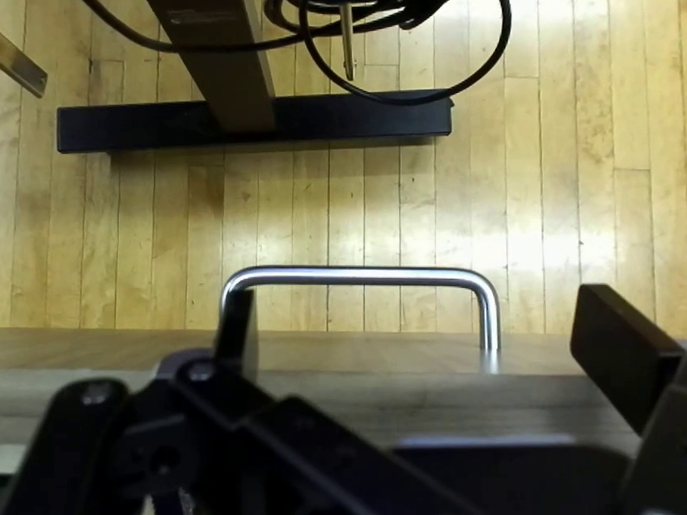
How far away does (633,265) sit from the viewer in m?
0.983

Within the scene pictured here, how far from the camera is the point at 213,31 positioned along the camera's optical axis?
0.537 meters

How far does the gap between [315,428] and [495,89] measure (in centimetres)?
98.9

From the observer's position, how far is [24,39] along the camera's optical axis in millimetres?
973

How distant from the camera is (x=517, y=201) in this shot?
3.226ft

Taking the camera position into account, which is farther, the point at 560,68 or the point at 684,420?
the point at 560,68

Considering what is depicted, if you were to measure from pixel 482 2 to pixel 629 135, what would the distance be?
12.89 inches

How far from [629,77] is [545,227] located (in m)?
0.289

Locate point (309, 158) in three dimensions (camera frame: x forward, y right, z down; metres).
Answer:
(0.976, -0.057, -0.164)

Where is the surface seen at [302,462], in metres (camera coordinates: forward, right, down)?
(0.082, -0.006, 0.028)

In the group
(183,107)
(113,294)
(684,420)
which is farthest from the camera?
(113,294)

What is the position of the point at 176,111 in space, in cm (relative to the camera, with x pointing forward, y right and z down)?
(88.9, -25.7, -22.4)

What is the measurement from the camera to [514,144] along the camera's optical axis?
98.9 cm

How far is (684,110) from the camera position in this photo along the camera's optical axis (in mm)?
1002

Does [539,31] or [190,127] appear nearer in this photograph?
[190,127]

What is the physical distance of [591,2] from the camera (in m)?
1.011

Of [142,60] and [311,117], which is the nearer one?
[311,117]

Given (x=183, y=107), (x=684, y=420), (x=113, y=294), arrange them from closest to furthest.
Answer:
1. (x=684, y=420)
2. (x=183, y=107)
3. (x=113, y=294)

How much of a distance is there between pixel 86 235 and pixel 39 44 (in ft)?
1.129

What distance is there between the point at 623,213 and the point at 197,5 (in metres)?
0.775

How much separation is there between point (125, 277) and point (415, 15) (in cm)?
71.1

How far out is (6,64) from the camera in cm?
34.6

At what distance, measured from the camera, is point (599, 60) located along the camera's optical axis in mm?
1003
